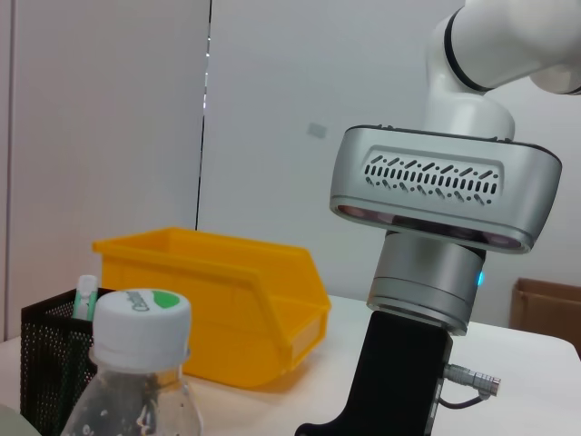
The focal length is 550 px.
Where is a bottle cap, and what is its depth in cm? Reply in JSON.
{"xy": [140, 324], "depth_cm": 17.6}
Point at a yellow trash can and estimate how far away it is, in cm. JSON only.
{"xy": [260, 304], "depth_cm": 50.0}
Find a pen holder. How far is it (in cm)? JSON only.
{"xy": [57, 368], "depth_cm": 37.5}
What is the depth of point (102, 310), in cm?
18.1
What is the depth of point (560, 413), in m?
0.54
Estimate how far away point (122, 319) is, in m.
0.18
